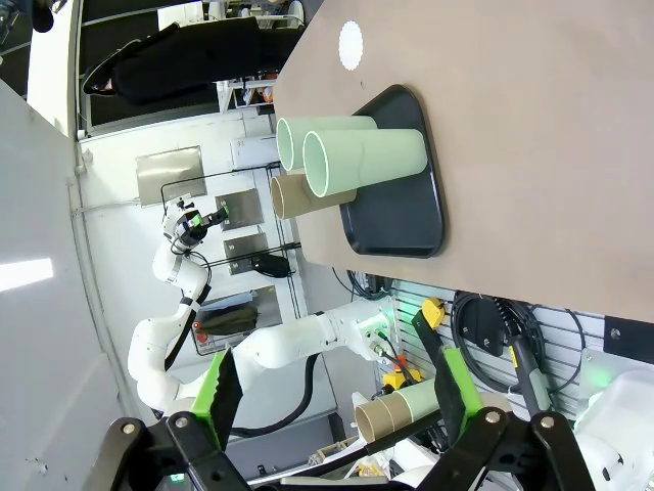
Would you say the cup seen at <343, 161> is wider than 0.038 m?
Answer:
yep
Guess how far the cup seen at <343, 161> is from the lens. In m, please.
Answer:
Somewhere near 0.439 m.
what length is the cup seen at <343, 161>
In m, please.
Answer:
Best guess, 0.169 m.
